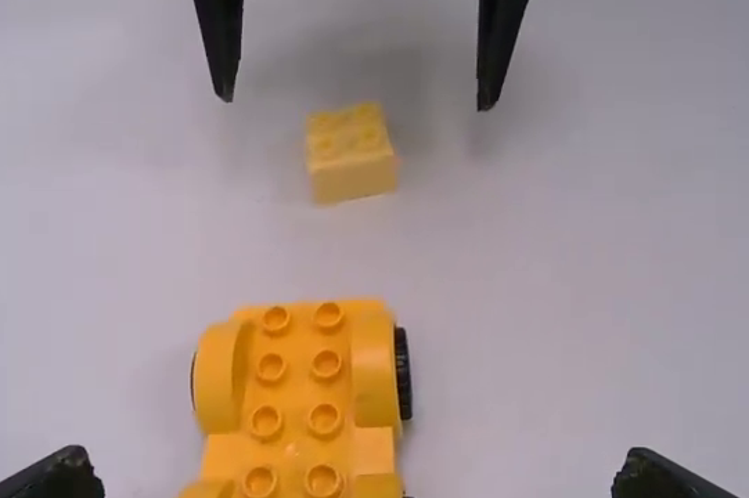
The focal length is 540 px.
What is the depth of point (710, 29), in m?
0.254
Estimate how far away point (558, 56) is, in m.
0.257
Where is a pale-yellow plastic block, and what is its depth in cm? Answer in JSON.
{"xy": [349, 154], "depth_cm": 20.4}
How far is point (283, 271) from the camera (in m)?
0.203
